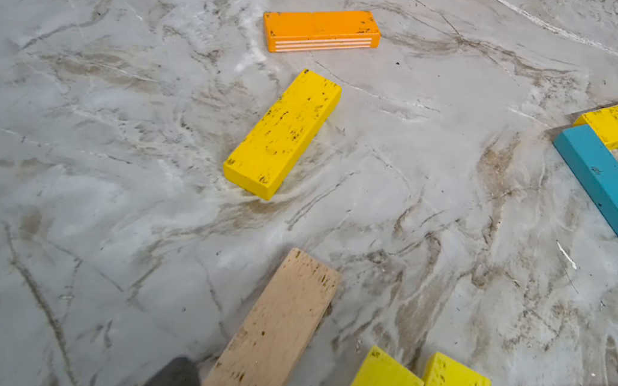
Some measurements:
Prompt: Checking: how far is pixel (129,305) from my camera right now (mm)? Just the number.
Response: 217

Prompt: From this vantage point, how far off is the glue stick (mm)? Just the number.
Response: Not visible

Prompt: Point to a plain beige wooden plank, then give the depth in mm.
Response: (261,362), 192 millimeters

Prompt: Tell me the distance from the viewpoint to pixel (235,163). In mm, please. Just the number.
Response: 241

